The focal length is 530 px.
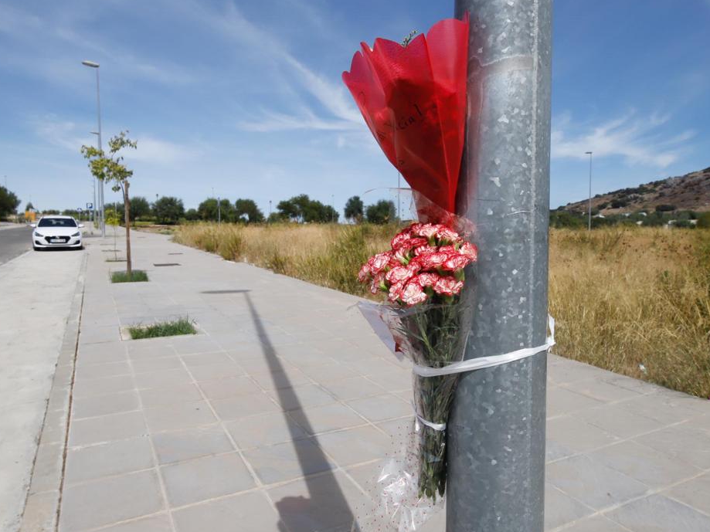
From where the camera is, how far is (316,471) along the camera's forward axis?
122 inches

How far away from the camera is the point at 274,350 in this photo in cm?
585

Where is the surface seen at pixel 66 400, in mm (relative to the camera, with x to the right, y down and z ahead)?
(-2321, 1083, 4218)

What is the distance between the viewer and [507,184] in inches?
47.4

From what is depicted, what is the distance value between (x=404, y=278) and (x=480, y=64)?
1.73 feet

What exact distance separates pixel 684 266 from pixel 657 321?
3.01 m

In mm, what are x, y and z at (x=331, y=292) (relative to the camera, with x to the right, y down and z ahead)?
(-472, 517, 10385)

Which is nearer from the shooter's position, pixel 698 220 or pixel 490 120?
pixel 490 120

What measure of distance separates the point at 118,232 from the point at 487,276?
2213 inches

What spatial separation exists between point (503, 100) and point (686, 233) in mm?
18984

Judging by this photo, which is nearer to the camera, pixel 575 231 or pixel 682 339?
pixel 682 339

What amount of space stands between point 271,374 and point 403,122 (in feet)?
13.3

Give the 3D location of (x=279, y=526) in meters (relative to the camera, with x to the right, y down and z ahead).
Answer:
(-0.36, 1.25, 2.52)

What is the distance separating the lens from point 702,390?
438 centimetres

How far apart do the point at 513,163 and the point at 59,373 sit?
16.6ft

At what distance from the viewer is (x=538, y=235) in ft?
4.09

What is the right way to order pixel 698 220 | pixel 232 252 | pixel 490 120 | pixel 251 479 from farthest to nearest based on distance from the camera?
pixel 698 220, pixel 232 252, pixel 251 479, pixel 490 120

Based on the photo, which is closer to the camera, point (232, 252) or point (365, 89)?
point (365, 89)

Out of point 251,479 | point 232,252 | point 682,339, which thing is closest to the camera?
point 251,479

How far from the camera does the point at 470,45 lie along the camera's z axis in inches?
48.9

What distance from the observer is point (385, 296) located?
1462 mm

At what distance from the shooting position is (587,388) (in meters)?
4.60

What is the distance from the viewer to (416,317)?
1.34 meters
